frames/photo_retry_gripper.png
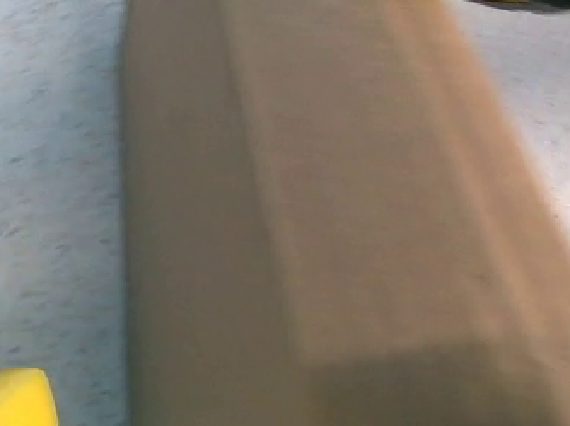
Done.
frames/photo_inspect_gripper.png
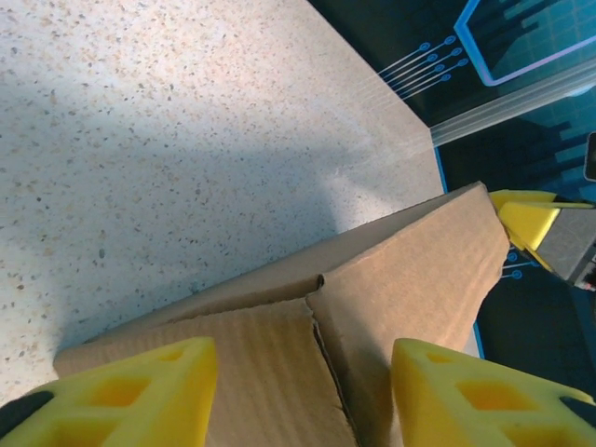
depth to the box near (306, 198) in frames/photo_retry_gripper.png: 131mm
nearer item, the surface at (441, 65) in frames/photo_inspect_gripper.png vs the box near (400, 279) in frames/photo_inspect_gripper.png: The box near (400, 279) in frames/photo_inspect_gripper.png
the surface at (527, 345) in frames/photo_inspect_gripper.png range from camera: 699mm
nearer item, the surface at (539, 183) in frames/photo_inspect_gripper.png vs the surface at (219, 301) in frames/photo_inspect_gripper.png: The surface at (219, 301) in frames/photo_inspect_gripper.png
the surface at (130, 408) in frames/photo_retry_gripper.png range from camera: 262mm
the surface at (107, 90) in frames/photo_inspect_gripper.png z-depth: 233mm
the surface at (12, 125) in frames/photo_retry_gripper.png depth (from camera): 317mm
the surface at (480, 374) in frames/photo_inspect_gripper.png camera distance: 70mm
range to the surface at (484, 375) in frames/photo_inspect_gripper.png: 70mm
